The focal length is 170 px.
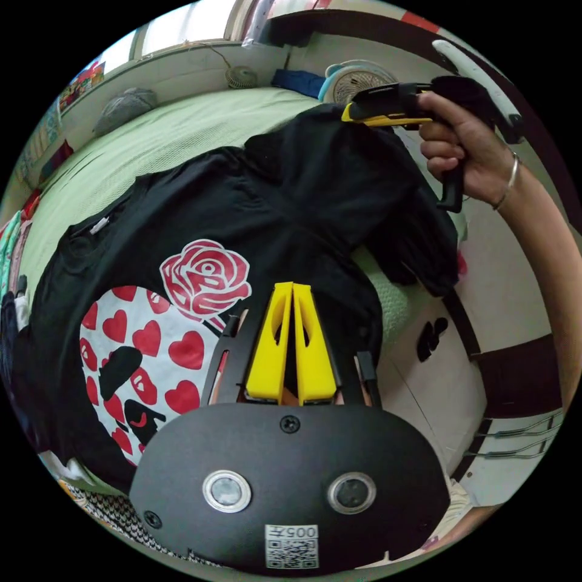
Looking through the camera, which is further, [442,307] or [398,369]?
[442,307]

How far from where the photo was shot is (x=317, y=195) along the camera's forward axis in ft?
0.62

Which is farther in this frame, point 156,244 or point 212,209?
point 212,209

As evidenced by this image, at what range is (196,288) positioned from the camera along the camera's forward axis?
16.9 centimetres

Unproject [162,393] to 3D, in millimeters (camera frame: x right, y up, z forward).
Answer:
(-134, -100, 123)

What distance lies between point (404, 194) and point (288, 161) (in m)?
0.16

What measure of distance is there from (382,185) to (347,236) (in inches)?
3.36

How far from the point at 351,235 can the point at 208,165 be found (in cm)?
24.1

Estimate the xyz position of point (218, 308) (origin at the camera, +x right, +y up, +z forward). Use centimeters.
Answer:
(-7.8, -1.4, 16.6)

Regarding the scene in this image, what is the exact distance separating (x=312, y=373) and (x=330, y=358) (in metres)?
0.01

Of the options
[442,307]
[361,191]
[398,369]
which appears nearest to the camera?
[361,191]

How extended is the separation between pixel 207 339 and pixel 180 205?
0.18 metres

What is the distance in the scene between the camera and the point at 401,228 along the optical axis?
0.18 metres

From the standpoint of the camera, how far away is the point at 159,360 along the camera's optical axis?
0.438 feet

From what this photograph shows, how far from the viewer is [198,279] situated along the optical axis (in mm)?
172

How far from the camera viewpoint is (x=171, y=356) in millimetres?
139

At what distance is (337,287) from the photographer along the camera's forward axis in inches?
7.46

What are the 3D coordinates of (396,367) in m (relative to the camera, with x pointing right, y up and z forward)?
(0.510, -0.361, 0.710)

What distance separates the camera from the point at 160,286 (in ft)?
0.52

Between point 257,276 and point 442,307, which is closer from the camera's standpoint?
point 257,276

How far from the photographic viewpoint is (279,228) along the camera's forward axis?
197mm

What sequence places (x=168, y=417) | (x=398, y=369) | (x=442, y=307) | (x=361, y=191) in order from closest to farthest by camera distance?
(x=168, y=417) < (x=361, y=191) < (x=398, y=369) < (x=442, y=307)

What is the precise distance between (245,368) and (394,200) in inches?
8.90
